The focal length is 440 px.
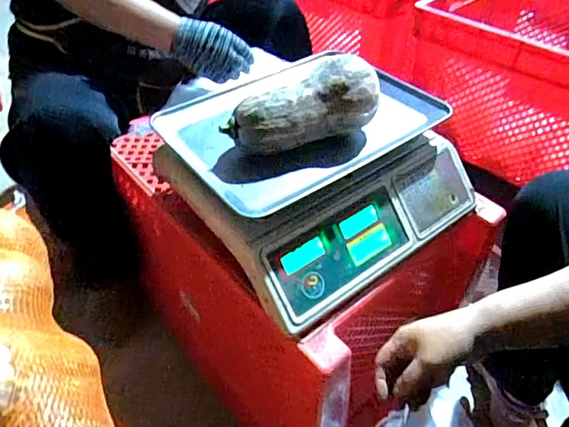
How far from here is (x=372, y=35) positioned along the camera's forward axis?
3.566ft

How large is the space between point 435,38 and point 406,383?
29.04 inches

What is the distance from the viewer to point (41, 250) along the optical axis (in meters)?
0.585

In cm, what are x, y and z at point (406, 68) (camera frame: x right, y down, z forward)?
(29.4, -34.8, 106.1)

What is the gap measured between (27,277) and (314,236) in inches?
12.39

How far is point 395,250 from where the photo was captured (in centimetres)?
53.5

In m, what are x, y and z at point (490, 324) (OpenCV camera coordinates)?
(0.197, 0.106, 0.423)

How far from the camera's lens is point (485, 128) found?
37.71 inches

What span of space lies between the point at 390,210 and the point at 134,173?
39.1 cm

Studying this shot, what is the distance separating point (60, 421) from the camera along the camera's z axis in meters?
0.375

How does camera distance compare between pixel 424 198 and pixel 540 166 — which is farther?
pixel 540 166

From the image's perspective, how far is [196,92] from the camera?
82.7 centimetres

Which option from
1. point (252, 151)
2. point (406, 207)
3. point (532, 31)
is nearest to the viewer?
point (252, 151)

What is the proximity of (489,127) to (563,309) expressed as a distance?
63.4 cm

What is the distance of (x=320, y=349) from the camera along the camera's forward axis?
18.68 inches

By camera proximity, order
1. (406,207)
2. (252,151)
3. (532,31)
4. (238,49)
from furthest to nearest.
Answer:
1. (532,31)
2. (238,49)
3. (406,207)
4. (252,151)

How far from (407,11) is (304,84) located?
563 millimetres

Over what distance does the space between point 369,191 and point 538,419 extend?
1.633ft

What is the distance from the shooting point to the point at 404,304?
76.9 cm

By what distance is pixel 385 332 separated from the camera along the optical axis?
0.763m

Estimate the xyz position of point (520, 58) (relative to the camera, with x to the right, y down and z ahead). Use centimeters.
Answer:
(44.4, -29.1, 83.2)

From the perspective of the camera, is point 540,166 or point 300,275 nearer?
point 300,275

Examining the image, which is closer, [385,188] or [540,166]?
[385,188]
